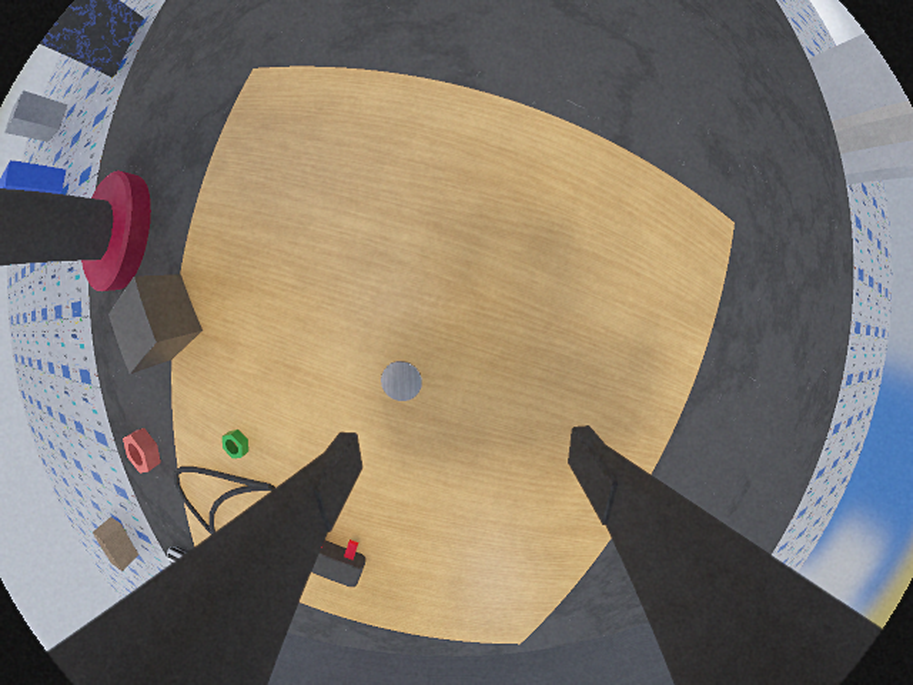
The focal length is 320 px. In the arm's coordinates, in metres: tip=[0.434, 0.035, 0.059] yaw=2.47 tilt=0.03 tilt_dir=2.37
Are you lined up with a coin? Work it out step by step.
Coin: pixel (401, 381)
Going straight down, the gripper lands at: (461, 407)
Offset right in the image ≈ -0.029 m
Offset up in the image ≈ 0.015 m
Image right, in the arm's axes = (cos(yaw), sin(yaw)) = (cos(2.47), sin(2.47)) = (-0.783, 0.622)
Image up, in the arm's axes = (-sin(yaw), cos(yaw)) = (-0.622, -0.783)
Move = offset right * image right + offset up * image up = -0.029 * (-0.783, 0.622) + 0.015 * (-0.622, -0.783) = (0.013, -0.030) m
Target = tip + move = (0.434, 0.035) + (0.013, -0.030) = (0.447, 0.005) m
Length of the move = sqrt(0.013^2 + (-0.030)^2) = 0.033 m
Lined up (within 0.02 m)? 0.033 >= 0.02, so no
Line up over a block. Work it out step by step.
Block: pixel (153, 320)
Going straight down, the gripper lands at: (461, 407)
Offset right in the image ≈ -0.158 m
Offset up in the image ≈ 0.058 m
Image right, in the arm's axes = (cos(yaw), sin(yaw)) = (cos(2.47), sin(2.47)) = (-0.783, 0.622)
Image up, in the arm's axes = (-sin(yaw), cos(yaw)) = (-0.622, -0.783)
Move = offset right * image right + offset up * image up = -0.158 * (-0.783, 0.622) + 0.058 * (-0.622, -0.783) = (0.088, -0.144) m
Target = tip + move = (0.434, 0.035) + (0.088, -0.144) = (0.522, -0.109) m
Length of the move = sqrt(0.088^2 + (-0.144)^2) = 0.169 m
Lined up to begin with (within 0.02 m)? 0.169 >= 0.02, so no
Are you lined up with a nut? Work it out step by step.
Nut: pixel (231, 445)
Going straight down, the gripper lands at: (461, 407)
Offset right in the image ≈ -0.146 m
Offset up in the image ≈ -0.027 m
Image right, in the arm's axes = (cos(yaw), sin(yaw)) = (cos(2.47), sin(2.47)) = (-0.783, 0.622)
Image up, in the arm's axes = (-sin(yaw), cos(yaw)) = (-0.622, -0.783)
Move = offset right * image right + offset up * image up = -0.146 * (-0.783, 0.622) + (-0.027) * (-0.622, -0.783) = (0.131, -0.070) m
Target = tip + move = (0.434, 0.035) + (0.131, -0.070) = (0.565, -0.035) m
Length of the move = sqrt(0.131^2 + (-0.070)^2) = 0.149 m
Lined up (within 0.02 m)? 0.149 >= 0.02, so no
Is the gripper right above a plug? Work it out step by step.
Plug: pixel (340, 562)
Going straight down, the gripper lands at: (461, 407)
Offset right in the image ≈ -0.082 m
Offset up in the image ≈ -0.106 m
Image right, in the arm's axes = (cos(yaw), sin(yaw)) = (cos(2.47), sin(2.47)) = (-0.783, 0.622)
Image up, in the arm's axes = (-sin(yaw), cos(yaw)) = (-0.622, -0.783)
Move = offset right * image right + offset up * image up = -0.082 * (-0.783, 0.622) + (-0.106) * (-0.622, -0.783) = (0.130, 0.032) m
Target = tip + move = (0.434, 0.035) + (0.130, 0.032) = (0.564, 0.067) m
Length of the move = sqrt(0.130^2 + 0.032^2) = 0.134 m
Lined up (within 0.02 m)? 0.134 >= 0.02, so no
